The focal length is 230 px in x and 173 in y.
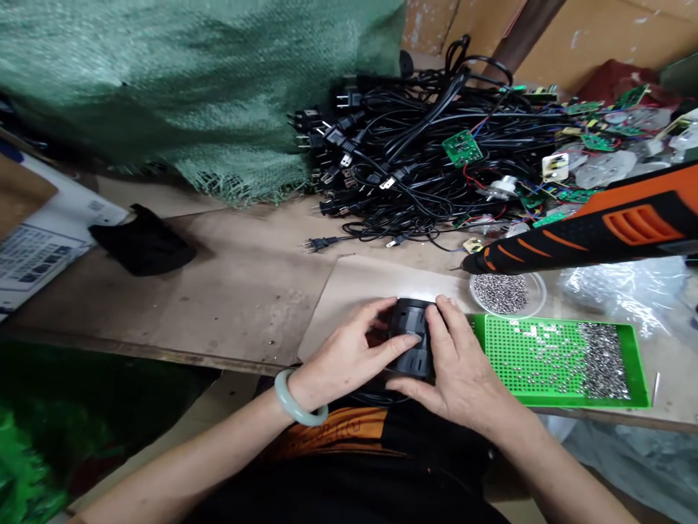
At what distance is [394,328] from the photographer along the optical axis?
11.14 inches

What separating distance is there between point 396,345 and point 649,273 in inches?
14.87

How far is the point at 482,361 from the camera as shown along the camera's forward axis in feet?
0.776

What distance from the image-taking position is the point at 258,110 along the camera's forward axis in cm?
27.1

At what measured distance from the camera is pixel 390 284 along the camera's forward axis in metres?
0.351

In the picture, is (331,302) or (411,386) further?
(331,302)

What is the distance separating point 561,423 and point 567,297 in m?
0.593

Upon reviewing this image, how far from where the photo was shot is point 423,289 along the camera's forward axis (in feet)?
1.138

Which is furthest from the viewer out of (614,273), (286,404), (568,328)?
(568,328)

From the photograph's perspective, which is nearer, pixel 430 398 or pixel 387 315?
pixel 430 398

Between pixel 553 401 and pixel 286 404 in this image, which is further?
pixel 553 401

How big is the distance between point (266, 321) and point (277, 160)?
0.943ft

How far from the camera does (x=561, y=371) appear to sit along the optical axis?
0.303 metres

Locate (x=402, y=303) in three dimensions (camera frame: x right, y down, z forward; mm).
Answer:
(71, 71, 293)

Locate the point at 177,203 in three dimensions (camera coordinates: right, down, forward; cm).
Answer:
(-26.0, -11.9, 39.9)

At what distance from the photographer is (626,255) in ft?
0.258

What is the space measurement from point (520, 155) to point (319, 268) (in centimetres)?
37.5

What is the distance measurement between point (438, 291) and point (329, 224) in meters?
0.226

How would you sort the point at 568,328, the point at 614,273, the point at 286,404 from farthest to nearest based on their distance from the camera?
the point at 568,328 > the point at 614,273 > the point at 286,404

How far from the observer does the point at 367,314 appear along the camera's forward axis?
0.266 m

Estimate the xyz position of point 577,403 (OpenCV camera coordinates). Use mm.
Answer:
(333, 275, 289)

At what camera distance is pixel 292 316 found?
341 millimetres

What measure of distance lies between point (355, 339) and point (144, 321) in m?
0.291
